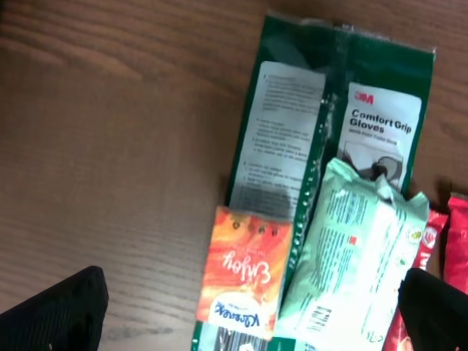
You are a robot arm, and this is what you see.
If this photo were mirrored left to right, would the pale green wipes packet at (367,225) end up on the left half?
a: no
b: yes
b
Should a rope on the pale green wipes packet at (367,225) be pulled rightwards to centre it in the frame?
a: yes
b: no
b
